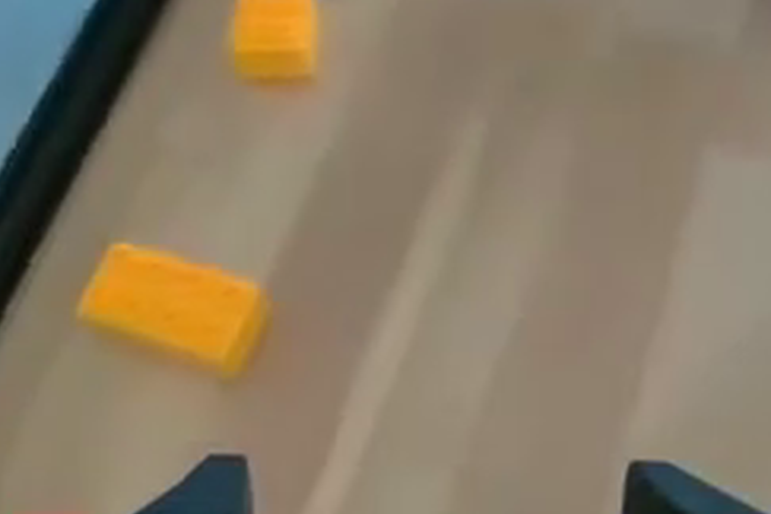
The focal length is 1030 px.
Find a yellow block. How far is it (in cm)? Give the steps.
Pixel: (179, 306)
Opposite edges: (159, 346), (191, 263)
Size in the image = √((191 - 159)² + (346 - 263)²) = 89 px
Physical size ≈ 3.3 cm
Depth = focal length · physical size / size in the image = 1030 · 3.3 / 89 = 38.2 cm
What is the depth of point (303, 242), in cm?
40.0
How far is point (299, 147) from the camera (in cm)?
42.0
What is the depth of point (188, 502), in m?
0.09
